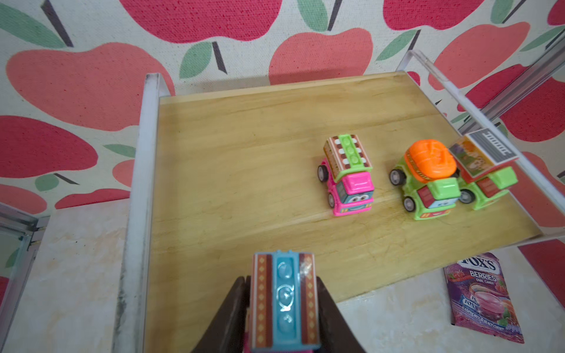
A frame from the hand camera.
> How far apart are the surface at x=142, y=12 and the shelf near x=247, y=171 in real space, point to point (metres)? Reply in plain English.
The real-world distance between the surface at x=142, y=12 and the shelf near x=247, y=171 is approximately 0.228 m.
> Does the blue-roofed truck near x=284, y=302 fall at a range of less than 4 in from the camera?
yes
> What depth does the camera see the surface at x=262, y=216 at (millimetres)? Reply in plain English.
From the lens, the surface at x=262, y=216 is about 146 mm away.
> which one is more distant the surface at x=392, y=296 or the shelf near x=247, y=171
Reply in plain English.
Comparing the shelf near x=247, y=171 and the surface at x=392, y=296, the more distant object is the surface at x=392, y=296.
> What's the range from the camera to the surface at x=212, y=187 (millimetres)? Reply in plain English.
The distance from the camera to the surface at x=212, y=187 is 155 mm.
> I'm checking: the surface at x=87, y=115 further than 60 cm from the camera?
no
